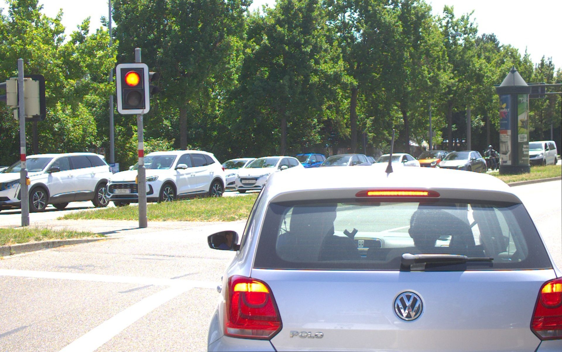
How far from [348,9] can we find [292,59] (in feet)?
23.3

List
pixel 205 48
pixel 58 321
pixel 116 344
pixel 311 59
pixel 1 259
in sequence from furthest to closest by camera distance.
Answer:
pixel 311 59 > pixel 205 48 > pixel 1 259 > pixel 58 321 > pixel 116 344

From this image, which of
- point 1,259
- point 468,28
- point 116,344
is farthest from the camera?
point 468,28

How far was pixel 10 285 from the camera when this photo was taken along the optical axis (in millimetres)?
11789

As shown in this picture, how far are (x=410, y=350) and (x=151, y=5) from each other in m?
41.0

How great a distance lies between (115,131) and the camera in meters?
50.5

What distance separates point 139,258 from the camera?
14541mm

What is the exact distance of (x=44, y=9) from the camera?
37.1 meters

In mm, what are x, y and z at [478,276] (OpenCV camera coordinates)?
(779, 404, 3930)

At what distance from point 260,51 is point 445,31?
22957 millimetres

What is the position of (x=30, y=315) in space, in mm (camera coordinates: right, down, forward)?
(-2358, 1341, 9492)

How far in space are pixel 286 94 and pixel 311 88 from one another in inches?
154

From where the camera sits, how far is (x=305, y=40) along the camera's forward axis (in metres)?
54.0

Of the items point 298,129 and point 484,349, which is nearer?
point 484,349

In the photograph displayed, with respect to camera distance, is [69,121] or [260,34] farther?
[260,34]

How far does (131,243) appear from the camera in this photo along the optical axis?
16.7 metres

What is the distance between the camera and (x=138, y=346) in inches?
317

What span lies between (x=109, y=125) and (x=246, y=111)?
8.05 m

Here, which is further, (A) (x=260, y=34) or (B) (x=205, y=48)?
(A) (x=260, y=34)

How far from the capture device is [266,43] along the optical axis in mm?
54746

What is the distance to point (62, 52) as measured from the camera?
3732 centimetres

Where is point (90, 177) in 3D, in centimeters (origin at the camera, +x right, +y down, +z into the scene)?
(-552, 14, 2928)

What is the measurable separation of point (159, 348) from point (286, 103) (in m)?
46.4
